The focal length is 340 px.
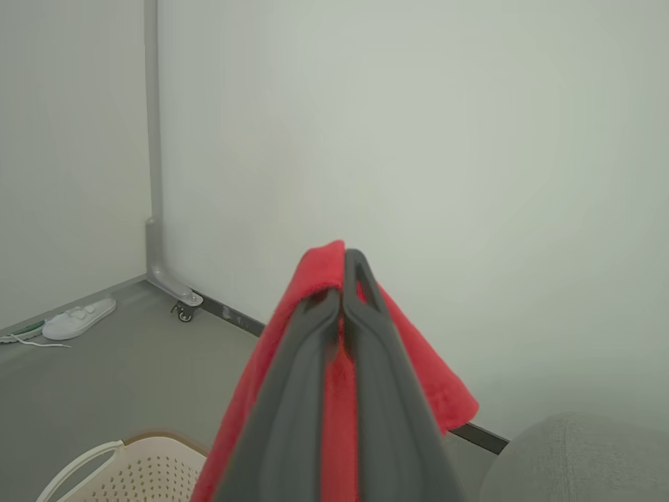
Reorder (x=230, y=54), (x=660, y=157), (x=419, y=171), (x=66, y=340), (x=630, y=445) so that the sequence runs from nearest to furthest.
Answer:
(x=630, y=445), (x=660, y=157), (x=419, y=171), (x=230, y=54), (x=66, y=340)

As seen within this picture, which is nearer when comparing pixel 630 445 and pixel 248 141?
pixel 630 445

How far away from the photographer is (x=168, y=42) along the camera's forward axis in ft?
2.44

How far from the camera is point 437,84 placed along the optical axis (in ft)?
1.76

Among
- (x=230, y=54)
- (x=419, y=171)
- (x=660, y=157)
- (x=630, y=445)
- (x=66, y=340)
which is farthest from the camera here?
(x=66, y=340)

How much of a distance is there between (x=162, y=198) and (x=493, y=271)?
81.2 cm

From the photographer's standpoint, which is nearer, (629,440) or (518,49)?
(629,440)

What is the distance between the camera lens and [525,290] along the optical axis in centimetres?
58.5

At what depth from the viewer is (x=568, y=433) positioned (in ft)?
1.23

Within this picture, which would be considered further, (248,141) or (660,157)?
(248,141)

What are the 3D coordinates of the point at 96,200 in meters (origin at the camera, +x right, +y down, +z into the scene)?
(-0.547, -0.117, 0.765)

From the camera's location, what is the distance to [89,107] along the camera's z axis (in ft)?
2.26

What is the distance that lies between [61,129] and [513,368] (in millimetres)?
991

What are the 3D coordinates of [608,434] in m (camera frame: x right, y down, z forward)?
(0.291, 0.195, 0.363)

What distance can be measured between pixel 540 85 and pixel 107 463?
78.5 centimetres

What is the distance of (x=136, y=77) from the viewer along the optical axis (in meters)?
0.76

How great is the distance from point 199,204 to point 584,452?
841 mm

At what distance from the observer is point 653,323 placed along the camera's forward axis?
20.25 inches

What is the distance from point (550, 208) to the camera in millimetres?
527

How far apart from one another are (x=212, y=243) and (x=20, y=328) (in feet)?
1.47

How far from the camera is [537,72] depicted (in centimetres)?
47.7

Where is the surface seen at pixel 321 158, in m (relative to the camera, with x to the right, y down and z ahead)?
(-0.025, -0.182, 0.675)

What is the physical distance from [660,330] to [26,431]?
3.498 feet
